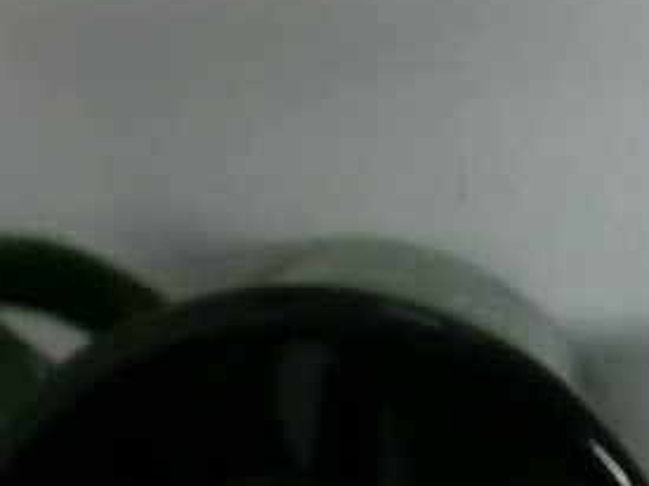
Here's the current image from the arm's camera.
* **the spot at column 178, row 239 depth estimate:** 23 cm
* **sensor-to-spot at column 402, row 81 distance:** 23 cm
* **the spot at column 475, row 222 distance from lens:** 23 cm
